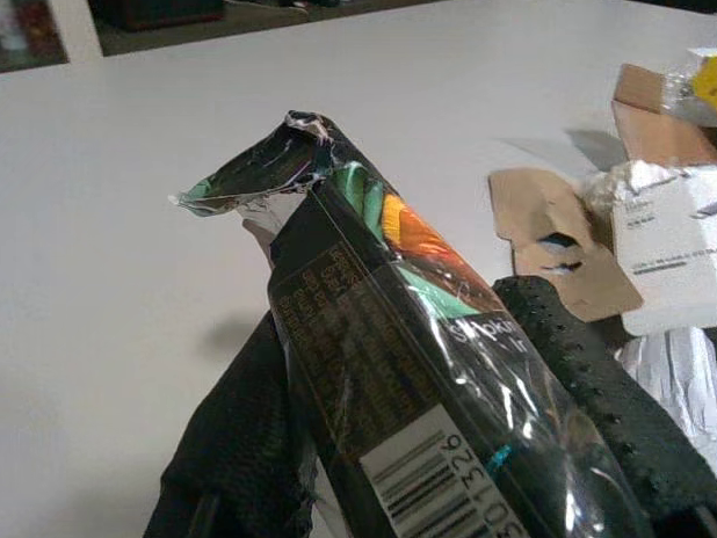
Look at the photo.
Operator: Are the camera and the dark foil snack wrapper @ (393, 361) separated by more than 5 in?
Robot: no
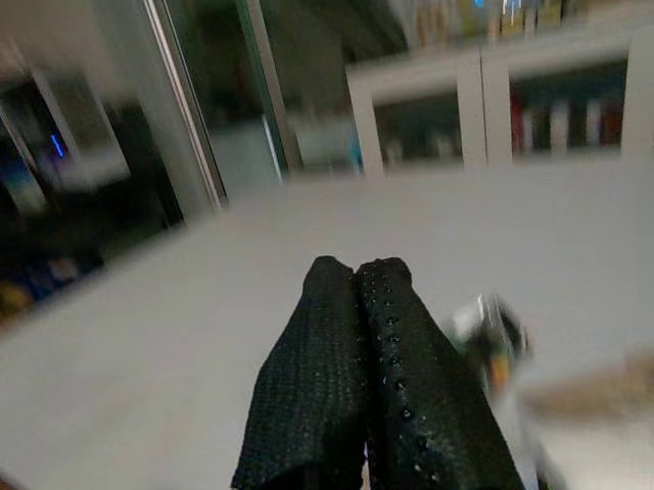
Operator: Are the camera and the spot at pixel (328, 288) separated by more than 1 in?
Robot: yes
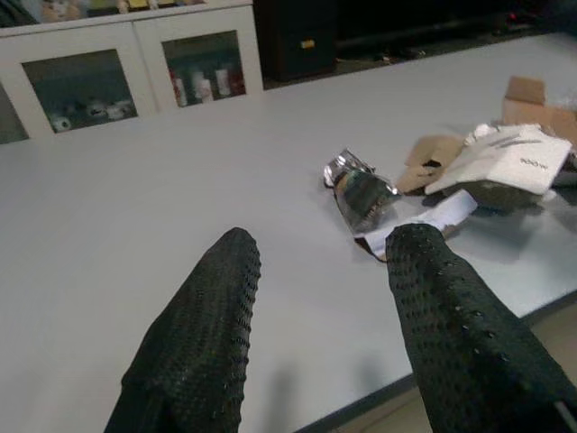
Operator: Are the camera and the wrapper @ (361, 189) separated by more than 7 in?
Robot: yes
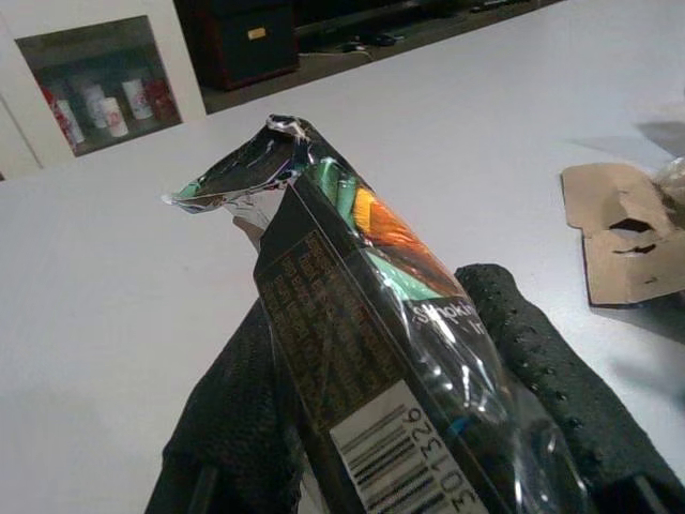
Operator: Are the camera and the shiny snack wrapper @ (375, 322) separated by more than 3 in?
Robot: no
